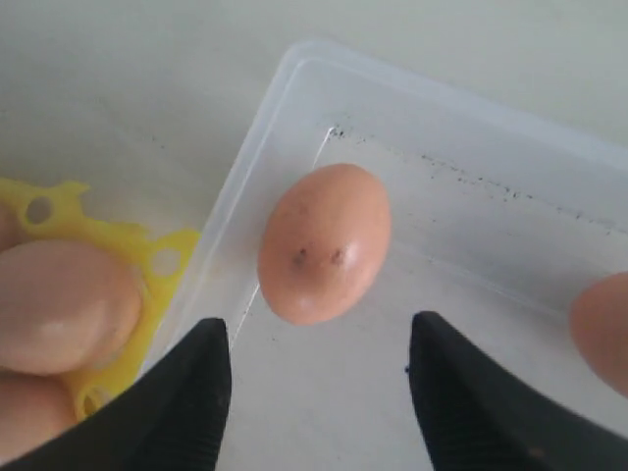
To bring the tool in line with the yellow tray at [109, 234], nudge it left.
The forward offset of the yellow tray at [109, 234] from the gripper's fingertips along the tool axis is 0.067 m.
